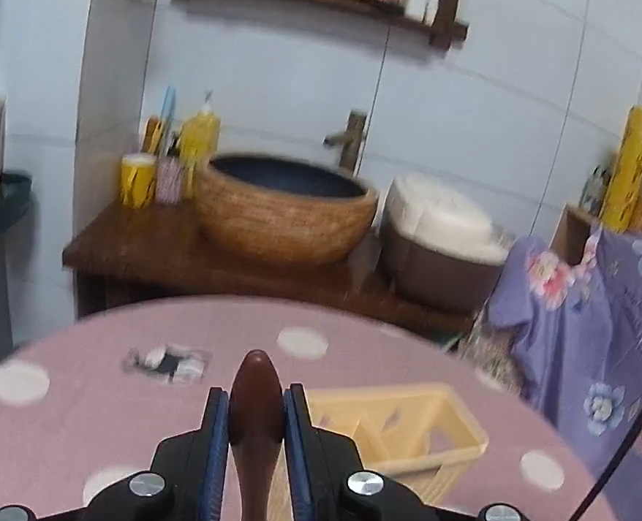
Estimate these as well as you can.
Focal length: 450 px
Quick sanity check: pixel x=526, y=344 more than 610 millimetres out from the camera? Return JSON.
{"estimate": true}
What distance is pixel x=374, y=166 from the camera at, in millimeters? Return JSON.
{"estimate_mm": 1199}
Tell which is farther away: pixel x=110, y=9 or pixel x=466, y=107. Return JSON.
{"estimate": "pixel x=466, y=107"}
